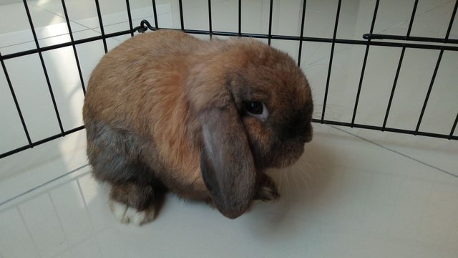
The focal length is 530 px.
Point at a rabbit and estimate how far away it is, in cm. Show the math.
Location: (195, 122)
Edges: (87, 135), (313, 107)
Apparent size = √((313 - 87)² + (135 - 107)²) = 228 px
Physical size ≈ 26.0 cm
Depth = focal length · physical size / apparent size = 530 · 26.0 / 228 = 60.4 cm
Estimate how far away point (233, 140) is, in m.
0.555
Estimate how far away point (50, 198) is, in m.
0.723
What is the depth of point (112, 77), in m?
0.651
